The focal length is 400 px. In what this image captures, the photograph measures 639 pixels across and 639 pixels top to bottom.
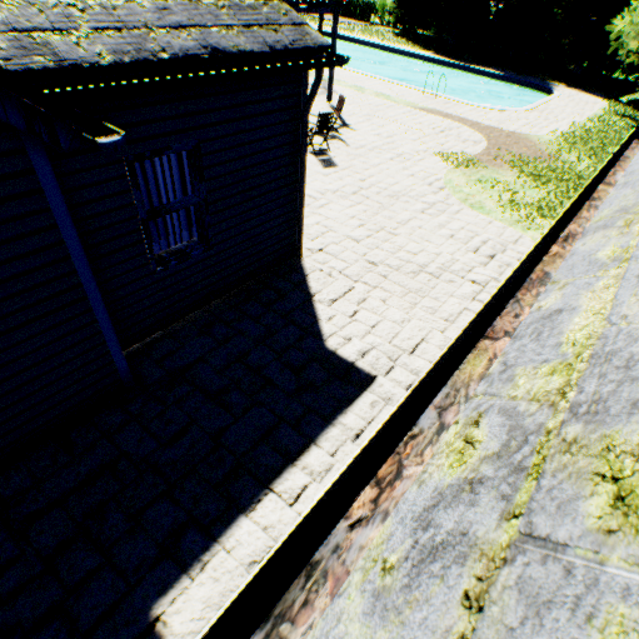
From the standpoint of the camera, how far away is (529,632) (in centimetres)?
58

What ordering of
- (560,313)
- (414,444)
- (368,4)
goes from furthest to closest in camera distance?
(368,4) > (560,313) > (414,444)

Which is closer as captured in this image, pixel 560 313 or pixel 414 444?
pixel 414 444

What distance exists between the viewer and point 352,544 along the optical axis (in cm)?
108

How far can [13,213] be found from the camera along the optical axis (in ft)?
11.9

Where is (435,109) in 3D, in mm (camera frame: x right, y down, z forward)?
(5240, -9282, 18302)

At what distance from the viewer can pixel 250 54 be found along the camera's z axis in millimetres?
5139

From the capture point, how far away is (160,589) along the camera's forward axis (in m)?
3.68

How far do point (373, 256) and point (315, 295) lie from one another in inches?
74.4

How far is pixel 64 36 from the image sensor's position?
3871 mm

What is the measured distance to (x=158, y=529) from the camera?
4096 millimetres

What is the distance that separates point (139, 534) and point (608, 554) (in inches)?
178

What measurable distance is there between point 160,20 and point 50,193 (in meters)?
2.25

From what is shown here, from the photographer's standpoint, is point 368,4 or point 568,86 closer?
point 568,86

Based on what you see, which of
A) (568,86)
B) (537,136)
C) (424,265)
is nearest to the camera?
(424,265)

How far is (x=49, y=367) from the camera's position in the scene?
14.7 feet

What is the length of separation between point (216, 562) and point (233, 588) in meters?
0.30

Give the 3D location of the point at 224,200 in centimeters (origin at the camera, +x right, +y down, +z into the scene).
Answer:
(-139, -174, 617)

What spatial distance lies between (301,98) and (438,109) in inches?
567

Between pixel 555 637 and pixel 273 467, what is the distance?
4430mm

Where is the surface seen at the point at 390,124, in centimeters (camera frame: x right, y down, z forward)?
(280, -745, 1588)

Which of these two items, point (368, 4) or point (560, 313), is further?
point (368, 4)

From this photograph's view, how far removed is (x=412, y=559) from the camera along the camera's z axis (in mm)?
802
